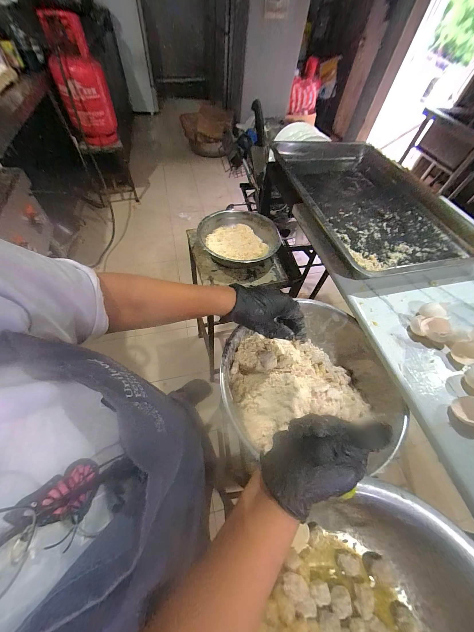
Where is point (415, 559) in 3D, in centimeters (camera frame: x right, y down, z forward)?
(25.7, 35.1, 32.6)

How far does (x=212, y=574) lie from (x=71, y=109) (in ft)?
7.445

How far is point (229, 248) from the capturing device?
0.692 m

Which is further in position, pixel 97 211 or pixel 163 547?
pixel 97 211

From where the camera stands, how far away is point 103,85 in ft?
4.819

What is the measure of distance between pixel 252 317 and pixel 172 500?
220 mm

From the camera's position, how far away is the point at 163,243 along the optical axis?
197.9cm

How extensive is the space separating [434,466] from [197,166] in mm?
2735

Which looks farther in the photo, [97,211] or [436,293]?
[97,211]

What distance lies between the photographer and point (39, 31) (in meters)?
1.260

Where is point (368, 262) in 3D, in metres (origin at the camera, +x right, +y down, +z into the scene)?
(0.297, -0.122, 0.512)

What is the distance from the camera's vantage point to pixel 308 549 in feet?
1.147

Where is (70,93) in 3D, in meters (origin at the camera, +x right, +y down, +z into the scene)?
(-1.020, -1.365, 1.388)

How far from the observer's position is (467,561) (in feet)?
0.886

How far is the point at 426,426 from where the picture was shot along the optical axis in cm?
34.3

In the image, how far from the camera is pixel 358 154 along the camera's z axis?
2.651 feet

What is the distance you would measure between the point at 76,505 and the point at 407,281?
0.624m

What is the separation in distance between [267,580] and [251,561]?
0.019 metres

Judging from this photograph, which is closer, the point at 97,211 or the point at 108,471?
the point at 108,471

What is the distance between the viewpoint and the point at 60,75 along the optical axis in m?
1.357

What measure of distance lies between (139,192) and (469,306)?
2409 millimetres

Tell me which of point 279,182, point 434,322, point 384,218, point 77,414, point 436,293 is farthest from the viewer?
point 279,182

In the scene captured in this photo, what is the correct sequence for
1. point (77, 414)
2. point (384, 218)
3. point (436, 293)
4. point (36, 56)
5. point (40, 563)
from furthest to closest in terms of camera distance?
point (36, 56)
point (384, 218)
point (436, 293)
point (77, 414)
point (40, 563)
